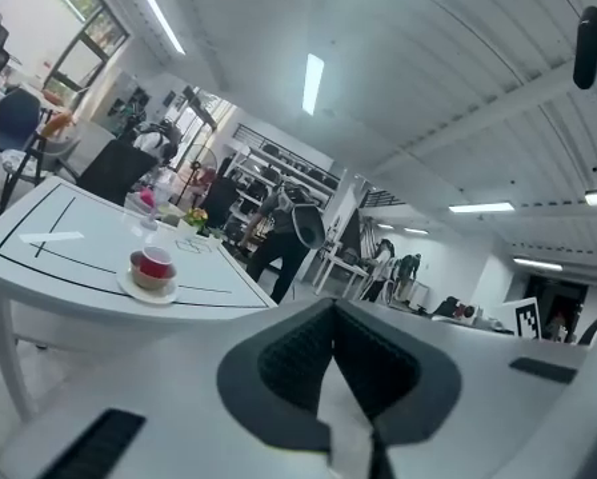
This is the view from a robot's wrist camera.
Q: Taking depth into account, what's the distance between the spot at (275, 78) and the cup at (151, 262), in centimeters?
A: 333.2 centimeters
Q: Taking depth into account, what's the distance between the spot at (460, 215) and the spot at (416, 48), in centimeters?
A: 374.5 centimeters
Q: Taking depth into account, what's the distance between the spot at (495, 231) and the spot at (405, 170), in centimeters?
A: 272.2 centimeters
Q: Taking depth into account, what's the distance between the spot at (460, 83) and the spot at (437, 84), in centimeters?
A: 23.3 centimeters
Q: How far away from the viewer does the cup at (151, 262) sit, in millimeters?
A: 401 millimeters
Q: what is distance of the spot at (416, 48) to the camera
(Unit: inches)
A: 42.8 inches
